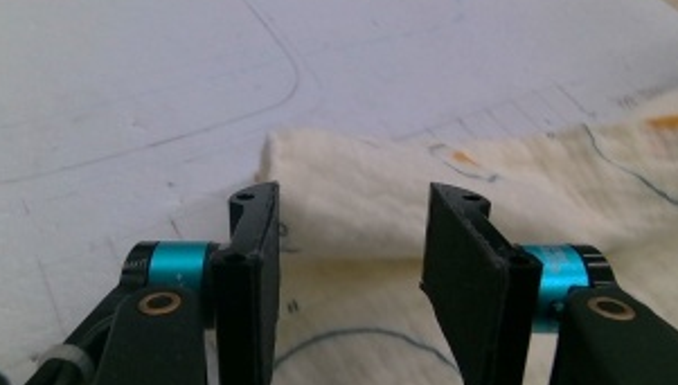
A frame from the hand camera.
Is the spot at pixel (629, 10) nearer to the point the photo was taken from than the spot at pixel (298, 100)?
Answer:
No.
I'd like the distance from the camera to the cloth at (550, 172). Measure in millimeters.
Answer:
Measured from the camera, the cloth at (550, 172) is 212 mm away.
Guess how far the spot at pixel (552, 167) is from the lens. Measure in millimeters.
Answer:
Seen from the camera, the spot at pixel (552, 167) lies at a depth of 213 mm.
